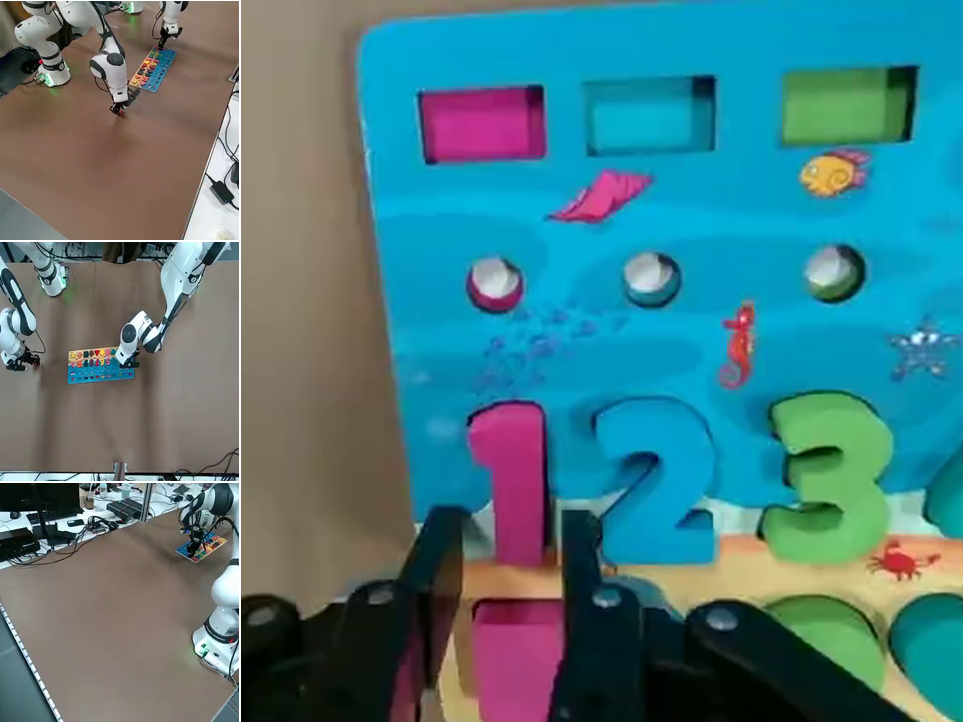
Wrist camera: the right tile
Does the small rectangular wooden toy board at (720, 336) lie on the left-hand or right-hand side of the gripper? right
